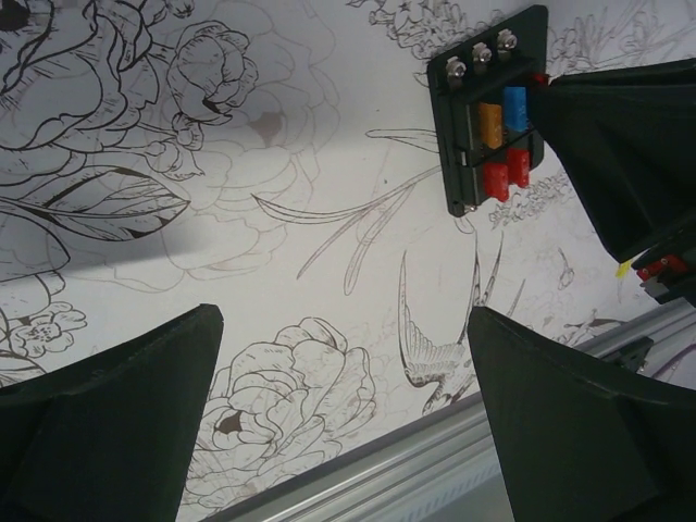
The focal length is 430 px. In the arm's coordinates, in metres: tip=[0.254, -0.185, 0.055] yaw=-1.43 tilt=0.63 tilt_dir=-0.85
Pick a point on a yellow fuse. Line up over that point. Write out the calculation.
Yellow fuse: at (492, 113)
Going straight down, the gripper lands at: (273, 250)
Offset right in the picture ≈ 0.092 m
Offset up in the picture ≈ 0.055 m
Picture right, in the arm's axes = (cos(yaw), sin(yaw)) = (cos(-1.43), sin(-1.43)) = (0.140, -0.990)
Picture up, in the arm's axes = (-sin(yaw), cos(yaw)) = (0.990, 0.140)
Move = offset right × picture right + offset up × picture up = 0.092 × (0.140, -0.990) + 0.055 × (0.990, 0.140) = (0.067, -0.083) m
New position = tip + move = (0.254, -0.185) + (0.067, -0.083) = (0.321, -0.268) m
Distance to move = √(0.067² + (-0.083)²) = 0.107 m
Already lined up (within 0.02 m)? 0.107 ≥ 0.02, so no
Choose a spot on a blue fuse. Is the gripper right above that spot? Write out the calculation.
Blue fuse: at (516, 95)
Going straight down, the gripper lands at: (273, 250)
Offset right in the picture ≈ 0.105 m
Offset up in the picture ≈ 0.061 m
Picture right, in the arm's axes = (cos(yaw), sin(yaw)) = (cos(-1.43), sin(-1.43)) = (0.140, -0.990)
Picture up, in the arm's axes = (-sin(yaw), cos(yaw)) = (0.990, 0.140)
Move = offset right × picture right + offset up × picture up = 0.105 × (0.140, -0.990) + 0.061 × (0.990, 0.140) = (0.075, -0.095) m
New position = tip + move = (0.254, -0.185) + (0.075, -0.095) = (0.329, -0.280) m
Distance to move = √(0.075² + (-0.095)²) = 0.121 m
Lined up (within 0.02 m)? 0.121 ≥ 0.02, so no
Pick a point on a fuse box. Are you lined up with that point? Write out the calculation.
Fuse box: at (482, 78)
Going straight down, the gripper lands at: (273, 250)
Offset right in the picture ≈ 0.098 m
Offset up in the picture ≈ 0.066 m
Picture right, in the arm's axes = (cos(yaw), sin(yaw)) = (cos(-1.43), sin(-1.43)) = (0.140, -0.990)
Picture up, in the arm's axes = (-sin(yaw), cos(yaw)) = (0.990, 0.140)
Move = offset right × picture right + offset up × picture up = 0.098 × (0.140, -0.990) + 0.066 × (0.990, 0.140) = (0.079, -0.088) m
New position = tip + move = (0.254, -0.185) + (0.079, -0.088) = (0.333, -0.273) m
Distance to move = √(0.079² + (-0.088)²) = 0.118 m
Lined up (within 0.02 m)? 0.118 ≥ 0.02, so no
